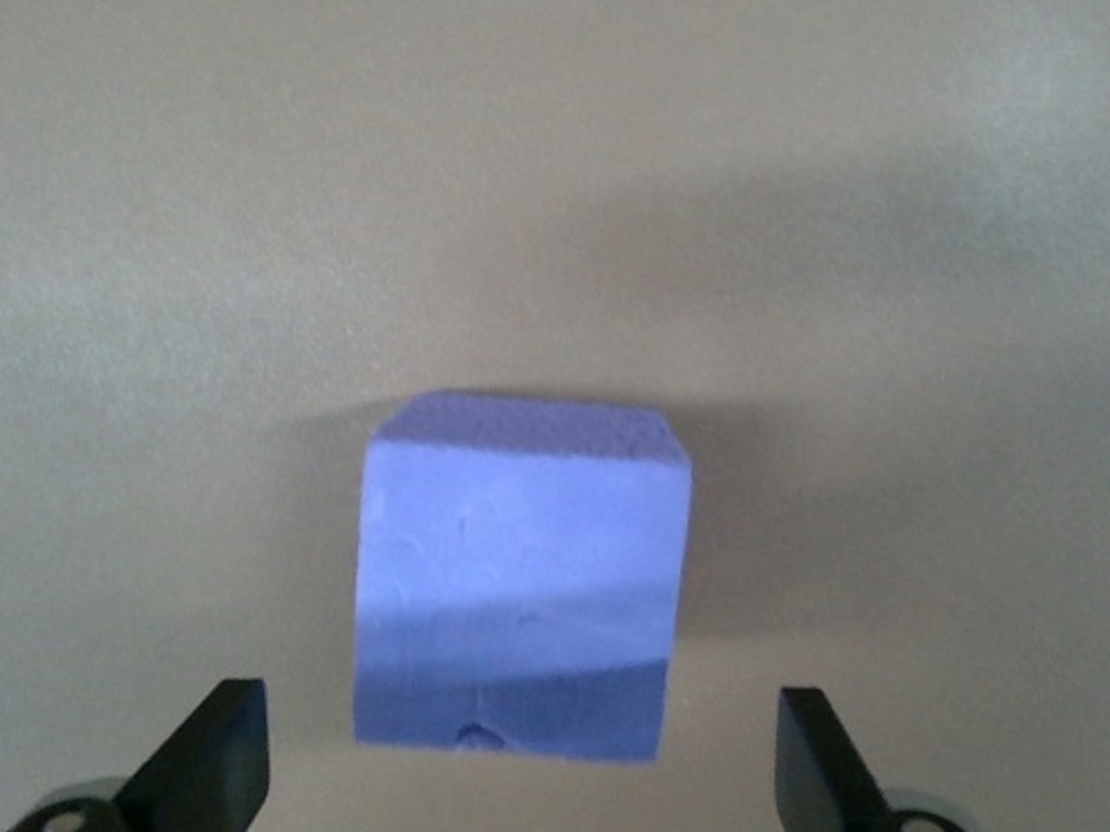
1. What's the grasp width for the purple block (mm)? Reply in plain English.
The width of the purple block is 59 millimetres.
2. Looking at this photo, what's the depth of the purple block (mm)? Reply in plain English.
The camera's distance to the purple block comes out to 159 millimetres.
